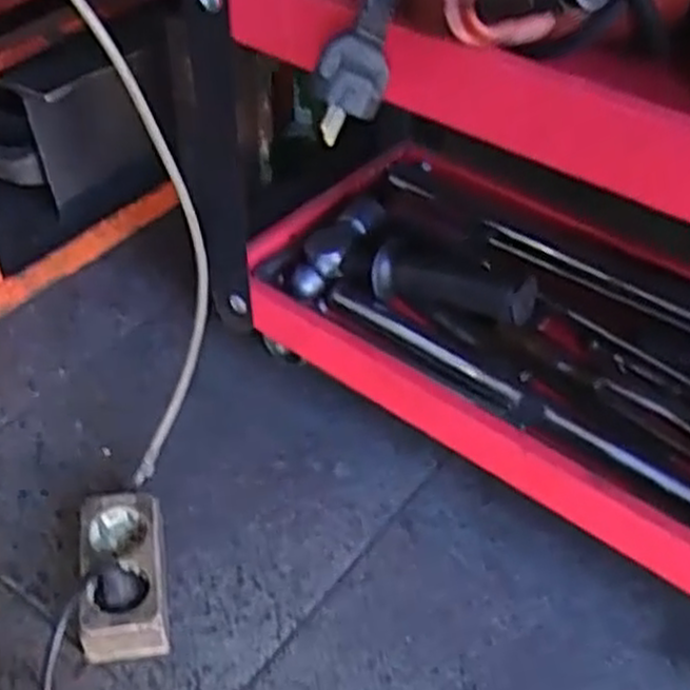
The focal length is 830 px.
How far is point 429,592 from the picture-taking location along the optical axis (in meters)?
0.569

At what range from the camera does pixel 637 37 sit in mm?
465

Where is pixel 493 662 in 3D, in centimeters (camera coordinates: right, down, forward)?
(9.8, 20.9, 53.2)

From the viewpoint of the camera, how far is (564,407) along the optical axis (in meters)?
0.594

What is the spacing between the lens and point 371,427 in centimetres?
66.7

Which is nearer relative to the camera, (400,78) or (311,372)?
(400,78)

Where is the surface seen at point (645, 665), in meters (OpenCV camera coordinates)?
(0.197, 0.210, 0.534)

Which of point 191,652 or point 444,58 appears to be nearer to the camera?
point 444,58

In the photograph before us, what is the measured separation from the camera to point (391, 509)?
24.07 inches

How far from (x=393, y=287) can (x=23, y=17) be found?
469 millimetres

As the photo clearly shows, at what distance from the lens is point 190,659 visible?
519 mm

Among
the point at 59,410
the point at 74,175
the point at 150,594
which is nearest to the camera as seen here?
the point at 150,594

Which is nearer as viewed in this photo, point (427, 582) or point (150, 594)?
point (150, 594)

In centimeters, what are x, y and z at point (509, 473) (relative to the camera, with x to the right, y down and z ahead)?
(11.0, 8.7, 55.6)

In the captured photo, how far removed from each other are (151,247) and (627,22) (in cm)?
49.9

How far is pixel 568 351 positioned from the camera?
647 millimetres

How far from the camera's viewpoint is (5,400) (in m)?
0.666

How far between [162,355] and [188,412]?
0.218 feet

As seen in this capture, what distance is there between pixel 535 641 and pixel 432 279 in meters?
0.274

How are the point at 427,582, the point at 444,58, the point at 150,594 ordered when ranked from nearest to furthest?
the point at 444,58 < the point at 150,594 < the point at 427,582

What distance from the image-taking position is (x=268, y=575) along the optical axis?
566mm

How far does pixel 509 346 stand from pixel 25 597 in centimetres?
38.8

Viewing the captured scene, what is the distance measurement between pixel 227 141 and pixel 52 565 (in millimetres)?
435
